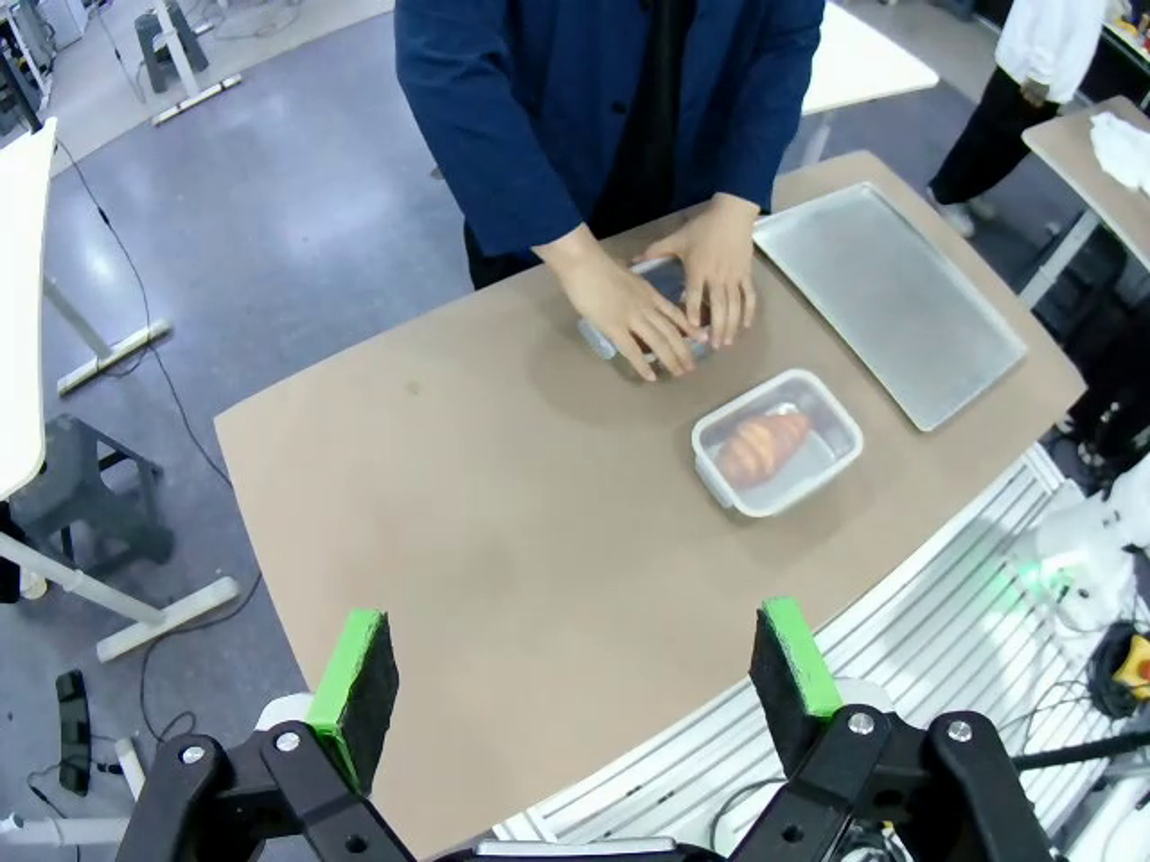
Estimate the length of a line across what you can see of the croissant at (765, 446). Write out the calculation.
Actual size ≈ 7.2 cm
Edge pixels: (741, 422), (783, 464)
Size in pixels = √((783 − 741)² + (464 − 422)²) = 59 px
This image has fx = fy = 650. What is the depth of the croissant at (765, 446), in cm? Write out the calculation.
Depth = focal length × actual size / size in pixels = 650 × 7.2 / 59 = 79.3 cm
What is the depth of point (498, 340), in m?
0.83
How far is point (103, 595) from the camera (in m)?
1.20
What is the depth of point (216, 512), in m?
1.64
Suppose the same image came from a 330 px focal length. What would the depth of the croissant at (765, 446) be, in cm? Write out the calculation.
Depth = focal length × actual size / size in pixels = 330 × 7.2 / 59 = 40.3 cm
